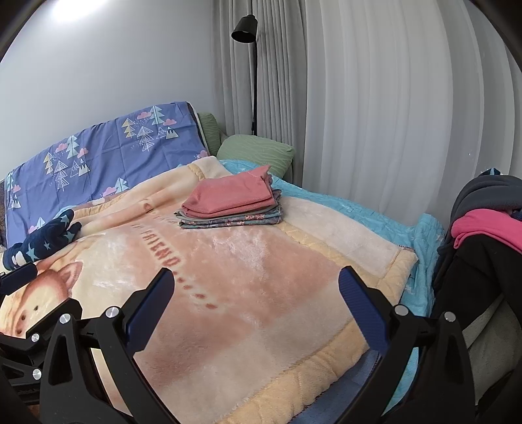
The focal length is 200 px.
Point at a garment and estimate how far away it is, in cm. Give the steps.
Position in the image: (245, 192)
Edge pixels: (181, 205), (270, 185)
Span in the image = √((270 - 181)² + (205 - 185)²) = 91 px
Real span ≈ 18.7 cm
Distance = focal length × real span / span in the image = 200 × 18.7 / 91 = 41.1 cm
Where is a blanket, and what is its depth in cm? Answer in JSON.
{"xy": [256, 330], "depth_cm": 19.0}
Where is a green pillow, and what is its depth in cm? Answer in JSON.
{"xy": [260, 150], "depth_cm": 91.3}
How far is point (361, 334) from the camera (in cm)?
17.7
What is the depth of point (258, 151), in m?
0.917
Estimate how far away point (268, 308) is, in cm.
21.3
